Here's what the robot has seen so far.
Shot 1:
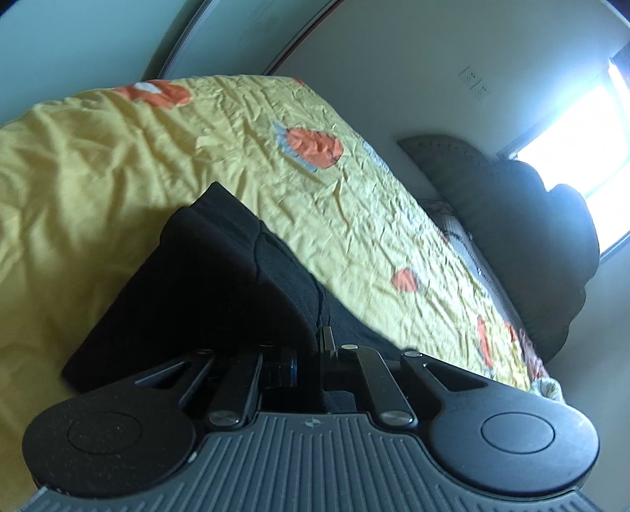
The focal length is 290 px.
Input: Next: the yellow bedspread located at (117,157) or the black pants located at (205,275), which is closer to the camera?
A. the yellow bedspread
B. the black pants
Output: B.
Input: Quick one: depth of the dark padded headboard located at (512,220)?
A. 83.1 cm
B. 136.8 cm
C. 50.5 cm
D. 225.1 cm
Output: B.
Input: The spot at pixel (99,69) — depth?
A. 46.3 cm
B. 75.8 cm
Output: A.
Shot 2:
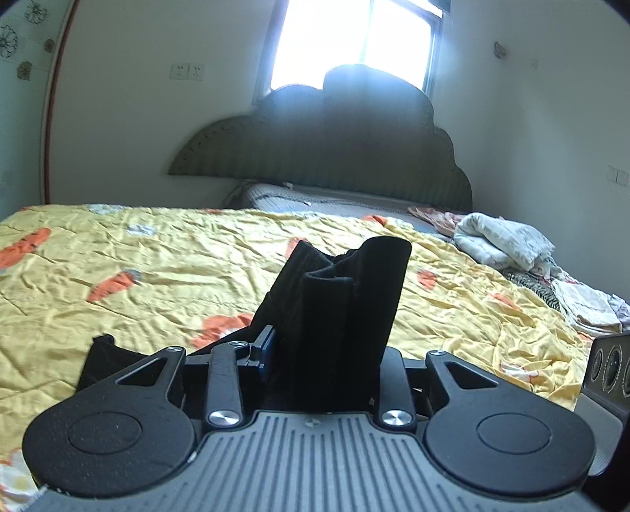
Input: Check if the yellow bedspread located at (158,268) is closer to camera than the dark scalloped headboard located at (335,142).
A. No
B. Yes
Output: B.
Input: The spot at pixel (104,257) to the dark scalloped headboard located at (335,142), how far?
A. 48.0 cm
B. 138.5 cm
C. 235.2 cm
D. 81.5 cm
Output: B.
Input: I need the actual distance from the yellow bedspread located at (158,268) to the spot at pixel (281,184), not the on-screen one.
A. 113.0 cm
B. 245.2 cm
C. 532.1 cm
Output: A.
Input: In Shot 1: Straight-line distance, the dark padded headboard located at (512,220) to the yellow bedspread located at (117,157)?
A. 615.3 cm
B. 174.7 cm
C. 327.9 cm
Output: B.
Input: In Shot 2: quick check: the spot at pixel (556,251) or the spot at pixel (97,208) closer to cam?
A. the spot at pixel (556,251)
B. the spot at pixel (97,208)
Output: B.
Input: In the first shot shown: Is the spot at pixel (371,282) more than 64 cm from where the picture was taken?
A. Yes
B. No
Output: B.
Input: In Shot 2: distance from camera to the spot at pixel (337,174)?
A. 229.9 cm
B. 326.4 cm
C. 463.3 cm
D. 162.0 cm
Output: D.
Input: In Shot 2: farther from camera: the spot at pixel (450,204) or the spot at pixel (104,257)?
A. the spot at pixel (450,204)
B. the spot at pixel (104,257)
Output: A.
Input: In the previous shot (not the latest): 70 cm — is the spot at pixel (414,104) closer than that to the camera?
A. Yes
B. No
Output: B.
